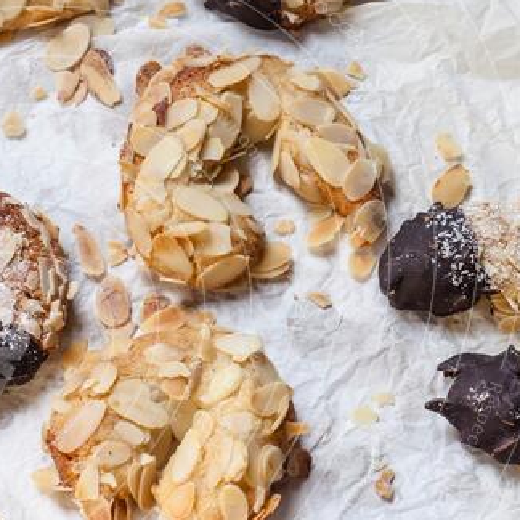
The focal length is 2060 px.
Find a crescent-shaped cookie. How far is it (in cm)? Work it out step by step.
Location: (215, 175)
Edge pixels: (122, 188), (363, 137)
Size in pixels = √((363 − 122)² + (188 − 137)²) = 246 px
True size ≈ 7.5 cm
Distance = focal length × true size / size in pixels = 2060 × 7.5 / 246 = 62.8 cm
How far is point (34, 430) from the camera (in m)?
0.630
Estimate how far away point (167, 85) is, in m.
0.632
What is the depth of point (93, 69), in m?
0.648
